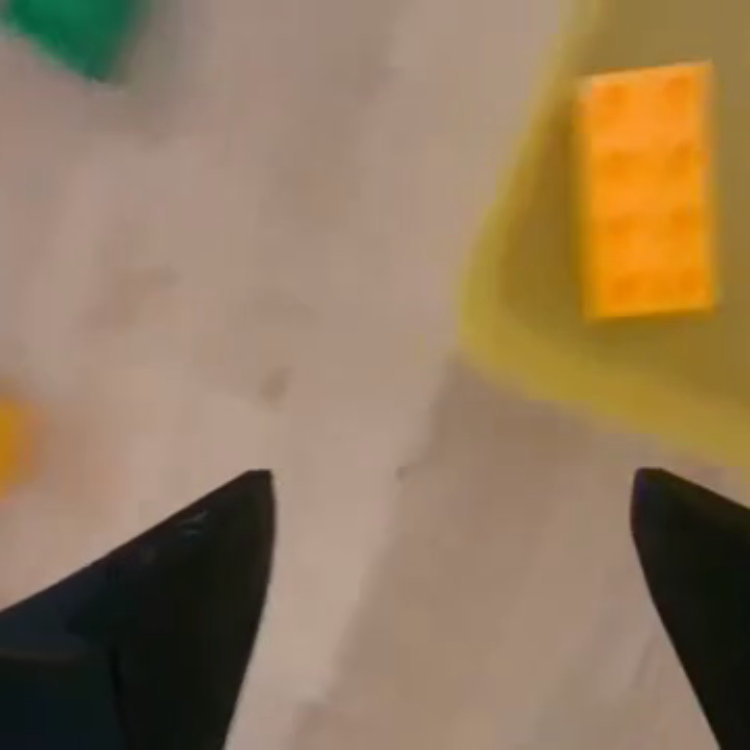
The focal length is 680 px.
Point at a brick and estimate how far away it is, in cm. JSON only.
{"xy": [646, 188], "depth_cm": 17.8}
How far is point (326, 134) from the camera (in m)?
0.21
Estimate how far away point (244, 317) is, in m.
0.22
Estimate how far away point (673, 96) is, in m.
0.17
